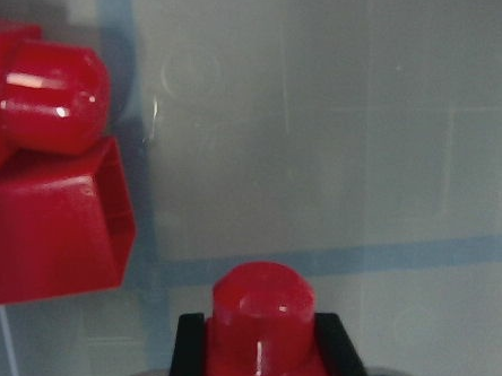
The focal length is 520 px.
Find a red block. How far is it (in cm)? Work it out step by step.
Pixel: (40, 228)
Opposite edges: (0, 170), (23, 300)
Apparent span = √((23 − 0)² + (300 − 170)²) = 132 px
Real span ≈ 3.2 cm
Depth = focal length × real span ÷ apparent span = 520 × 3.2 ÷ 132 = 12.6 cm
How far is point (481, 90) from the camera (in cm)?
15.6
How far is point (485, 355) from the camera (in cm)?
18.5
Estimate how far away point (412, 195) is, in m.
0.165
